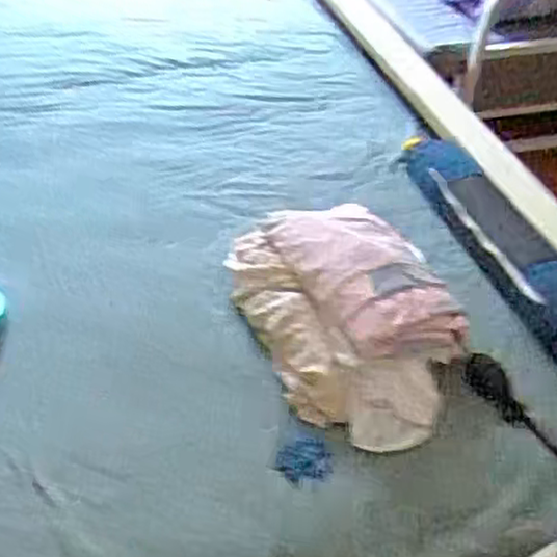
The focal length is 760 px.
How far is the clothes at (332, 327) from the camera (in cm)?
98.4
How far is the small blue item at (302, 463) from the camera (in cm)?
86.5
